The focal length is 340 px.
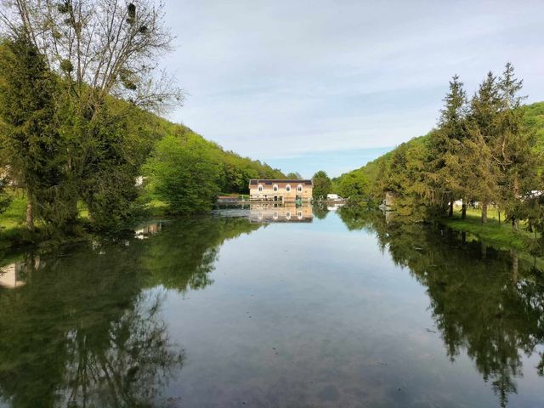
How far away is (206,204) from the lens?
144 ft

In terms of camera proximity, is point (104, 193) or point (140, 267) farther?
point (104, 193)

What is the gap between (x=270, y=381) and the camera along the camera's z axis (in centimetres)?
556

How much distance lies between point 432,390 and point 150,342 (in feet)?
17.5

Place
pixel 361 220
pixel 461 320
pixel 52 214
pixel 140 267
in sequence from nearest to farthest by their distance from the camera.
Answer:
pixel 461 320 → pixel 140 267 → pixel 52 214 → pixel 361 220

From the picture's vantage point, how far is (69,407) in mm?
4840

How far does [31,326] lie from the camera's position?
24.8ft

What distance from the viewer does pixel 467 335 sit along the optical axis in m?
7.62

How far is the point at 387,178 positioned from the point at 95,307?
5092 centimetres

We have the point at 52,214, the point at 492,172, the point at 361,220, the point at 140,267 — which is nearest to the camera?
the point at 140,267

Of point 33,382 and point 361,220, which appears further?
point 361,220

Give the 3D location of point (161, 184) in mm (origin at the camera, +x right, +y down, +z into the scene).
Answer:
(-12268, -2226, 37938)

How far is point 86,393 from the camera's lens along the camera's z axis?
17.2ft

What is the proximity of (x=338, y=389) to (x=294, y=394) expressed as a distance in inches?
28.4

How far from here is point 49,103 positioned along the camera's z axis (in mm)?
16125

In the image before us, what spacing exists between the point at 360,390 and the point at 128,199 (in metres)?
23.0

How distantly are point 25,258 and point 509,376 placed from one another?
54.8ft

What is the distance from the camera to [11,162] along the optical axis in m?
14.8

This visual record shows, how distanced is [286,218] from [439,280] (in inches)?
1136

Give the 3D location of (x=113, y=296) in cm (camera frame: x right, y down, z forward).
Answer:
(-461, 268, 990)

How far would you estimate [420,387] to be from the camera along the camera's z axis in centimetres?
551

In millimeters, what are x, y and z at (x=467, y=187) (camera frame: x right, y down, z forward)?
(13104, -1109, 22766)
